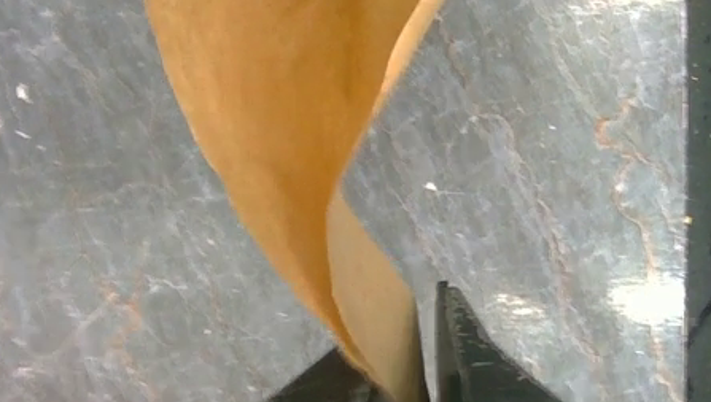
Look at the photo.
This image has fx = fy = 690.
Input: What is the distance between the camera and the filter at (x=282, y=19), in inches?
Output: About 3.6 in.
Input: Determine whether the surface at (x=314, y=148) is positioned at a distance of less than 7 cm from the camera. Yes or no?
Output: No.
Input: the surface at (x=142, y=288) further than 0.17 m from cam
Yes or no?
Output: Yes.
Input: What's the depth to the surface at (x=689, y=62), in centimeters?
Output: About 31.2 cm.
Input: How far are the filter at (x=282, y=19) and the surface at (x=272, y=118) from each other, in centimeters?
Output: About 1.3 cm.
